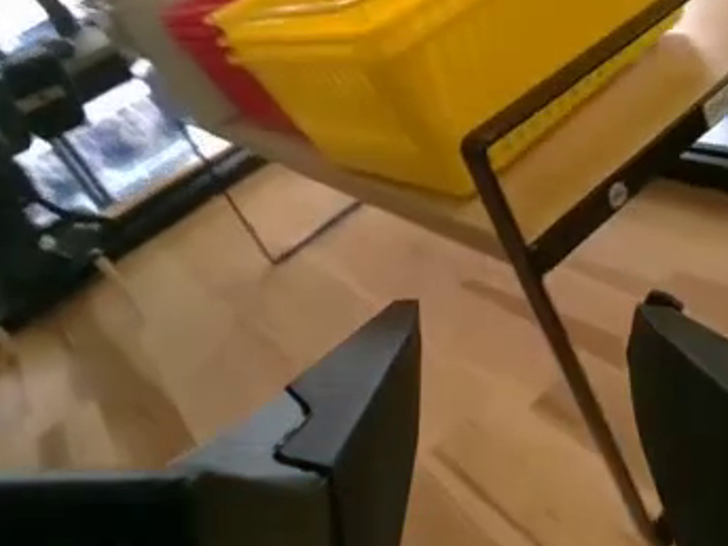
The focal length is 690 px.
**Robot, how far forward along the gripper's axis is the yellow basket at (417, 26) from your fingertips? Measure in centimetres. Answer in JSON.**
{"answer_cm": 10.0}

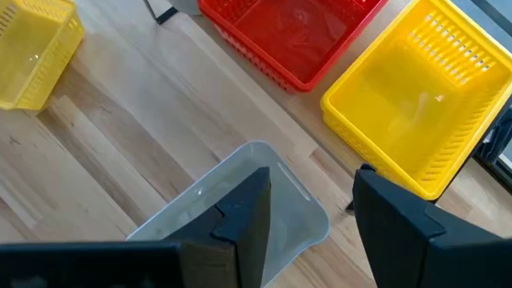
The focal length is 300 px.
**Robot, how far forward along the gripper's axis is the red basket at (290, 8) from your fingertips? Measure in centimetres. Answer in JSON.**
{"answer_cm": 27.6}

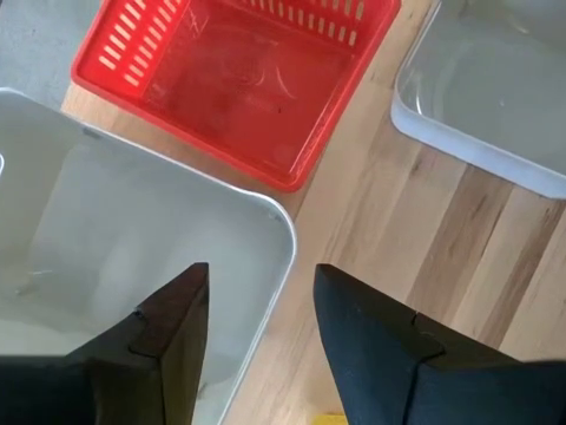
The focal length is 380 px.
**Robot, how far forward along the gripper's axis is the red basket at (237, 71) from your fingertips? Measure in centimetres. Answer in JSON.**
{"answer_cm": 19.2}

